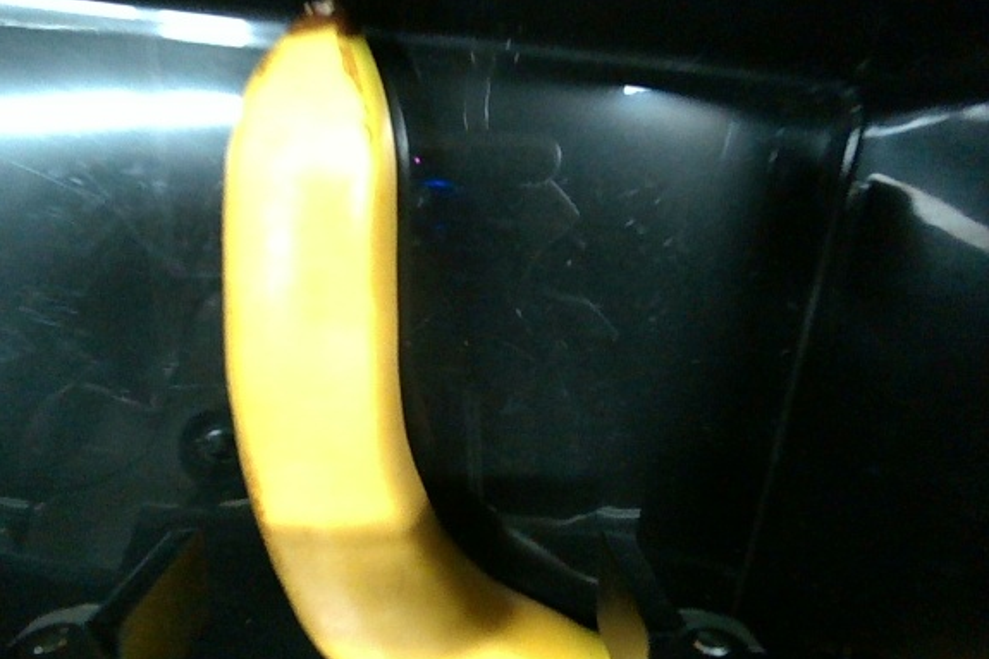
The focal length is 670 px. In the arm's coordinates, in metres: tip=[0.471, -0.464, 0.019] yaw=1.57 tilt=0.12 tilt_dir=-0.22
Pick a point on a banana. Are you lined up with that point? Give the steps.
Banana: at (429, 637)
Going straight down, the gripper lands at: (402, 571)
Error right in the picture ≈ 0.008 m
Error up in the picture ≈ -0.006 m
Picture right, in the arm's axes = (cos(yaw), sin(yaw)) = (cos(1.57), sin(1.57)) = (0.001, 1.000)
Picture up, in the arm's axes = (-sin(yaw), cos(yaw)) = (-1.000, 0.001)
Move = error right × picture right + error up × picture up = 0.008 × (0.001, 1.000) + (-0.006) × (-1.000, 0.001) = (0.006, 0.008) m
Target = tip + move = (0.471, -0.464) + (0.006, 0.008) = (0.477, -0.456) m
Distance to move = √(0.006² + 0.008²) = 0.010 m
Lined up (within 0.02 m)? 0.010 < 0.02, so yes
